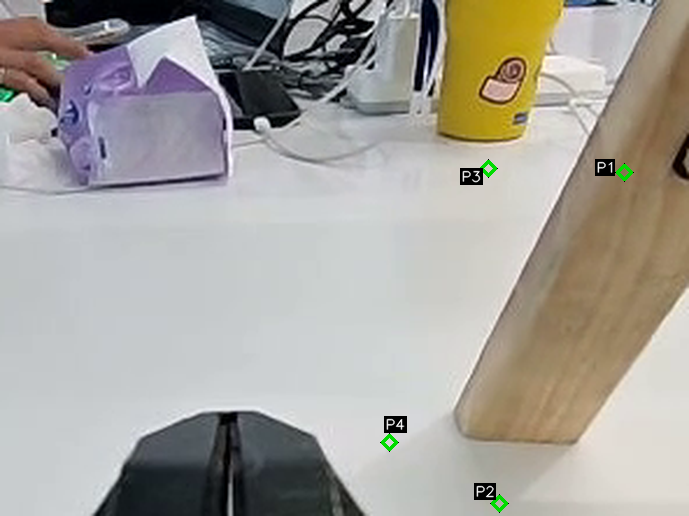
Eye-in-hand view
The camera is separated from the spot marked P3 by 0.523 m.
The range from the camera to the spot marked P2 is 0.205 m.
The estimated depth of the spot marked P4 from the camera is 0.227 m.
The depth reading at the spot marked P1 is 0.180 m.
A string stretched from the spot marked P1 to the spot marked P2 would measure 0.094 m.
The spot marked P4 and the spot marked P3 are 0.328 m apart.
